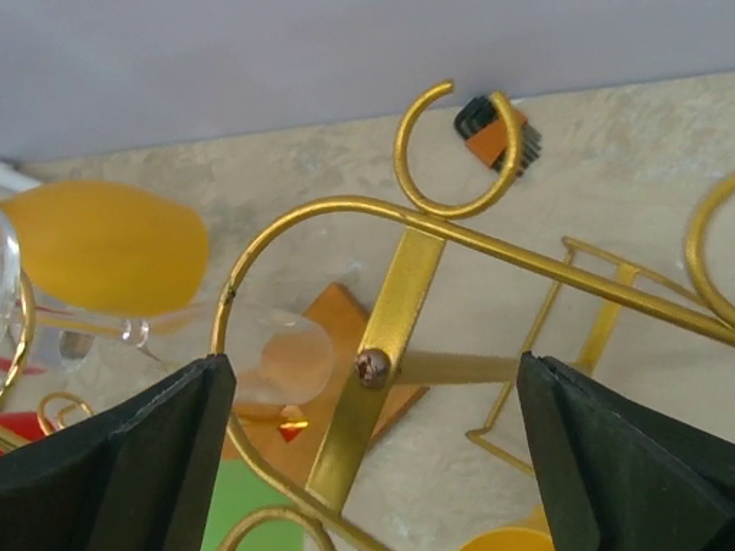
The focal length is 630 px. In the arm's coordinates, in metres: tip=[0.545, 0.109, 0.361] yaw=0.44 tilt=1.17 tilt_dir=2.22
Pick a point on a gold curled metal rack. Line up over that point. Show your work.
Gold curled metal rack: pixel (387, 364)
Going straight down, the gripper lands at: (386, 349)
Error right in the picture ≈ 0.000 m
Error up in the picture ≈ -0.004 m
Picture right, in the arm's axes = (cos(yaw), sin(yaw)) = (cos(0.44), sin(0.44)) = (0.905, 0.426)
Picture up, in the arm's axes = (-sin(yaw), cos(yaw)) = (-0.426, 0.905)
Move = error right * picture right + error up * picture up = 0.000 * (0.905, 0.426) + (-0.004) * (-0.426, 0.905) = (0.002, -0.004) m
Goal = tip + move = (0.545, 0.109) + (0.002, -0.004) = (0.547, 0.105) m
Distance to move = sqrt(0.002^2 + (-0.004)^2) = 0.004 m
Lined up before moving (within 0.02 m)? 0.004 < 0.02, so yes
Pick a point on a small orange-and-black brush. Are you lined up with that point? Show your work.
Small orange-and-black brush: pixel (476, 123)
Going straight down, the gripper lands at: (386, 349)
Error right in the picture ≈ -0.068 m (measured parallel to the ground, though from here the point appears right of the landing spot)
Error up in the picture ≈ 0.224 m
Picture right, in the arm's axes = (cos(yaw), sin(yaw)) = (cos(0.44), sin(0.44)) = (0.905, 0.426)
Picture up, in the arm's axes = (-sin(yaw), cos(yaw)) = (-0.426, 0.905)
Move = error right * picture right + error up * picture up = -0.068 * (0.905, 0.426) + 0.224 * (-0.426, 0.905) = (-0.157, 0.174) m
Goal = tip + move = (0.545, 0.109) + (-0.157, 0.174) = (0.388, 0.283) m
Distance to move = sqrt((-0.157)^2 + 0.174^2) = 0.234 m
Lined up (within 0.02 m)? 0.234 >= 0.02, so no
